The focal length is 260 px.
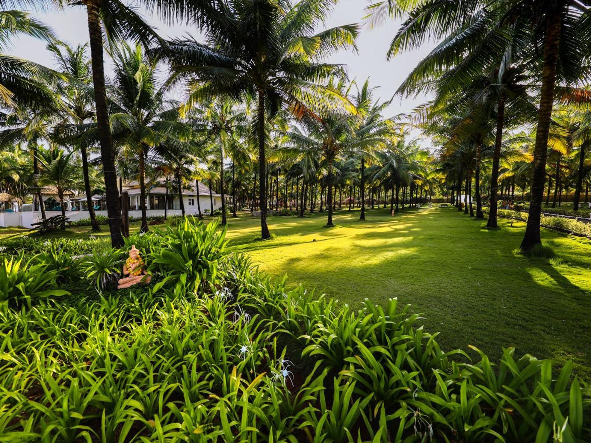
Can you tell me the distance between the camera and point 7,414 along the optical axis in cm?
172

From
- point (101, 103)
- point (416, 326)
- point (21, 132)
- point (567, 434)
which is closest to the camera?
point (567, 434)

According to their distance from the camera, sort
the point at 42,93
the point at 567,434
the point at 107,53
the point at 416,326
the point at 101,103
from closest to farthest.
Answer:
the point at 567,434 < the point at 416,326 < the point at 101,103 < the point at 107,53 < the point at 42,93

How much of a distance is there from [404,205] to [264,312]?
4155cm

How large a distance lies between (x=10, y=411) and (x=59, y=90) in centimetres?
1598

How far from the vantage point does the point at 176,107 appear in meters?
15.5

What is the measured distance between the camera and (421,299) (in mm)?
4638

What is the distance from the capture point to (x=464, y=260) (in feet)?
24.0

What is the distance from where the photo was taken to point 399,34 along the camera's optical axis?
739 centimetres

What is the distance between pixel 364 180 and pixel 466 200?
10128 mm

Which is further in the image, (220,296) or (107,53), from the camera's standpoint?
(107,53)

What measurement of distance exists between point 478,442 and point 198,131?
68.0ft

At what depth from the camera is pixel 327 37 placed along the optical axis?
31.7 feet

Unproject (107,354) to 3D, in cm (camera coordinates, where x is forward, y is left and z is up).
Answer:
(231, 168, -118)

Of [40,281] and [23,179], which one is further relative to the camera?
[23,179]

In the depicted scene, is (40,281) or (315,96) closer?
(40,281)

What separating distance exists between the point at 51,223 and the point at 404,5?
22775 mm

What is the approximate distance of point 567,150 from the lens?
13760 mm

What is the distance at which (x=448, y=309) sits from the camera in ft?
13.9

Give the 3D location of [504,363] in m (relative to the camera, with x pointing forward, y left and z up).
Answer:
(2.01, -1.54, -1.05)

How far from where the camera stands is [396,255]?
323 inches

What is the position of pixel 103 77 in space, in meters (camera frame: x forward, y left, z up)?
(5.57, 4.21, 3.14)

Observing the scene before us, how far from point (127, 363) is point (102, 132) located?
5.14m
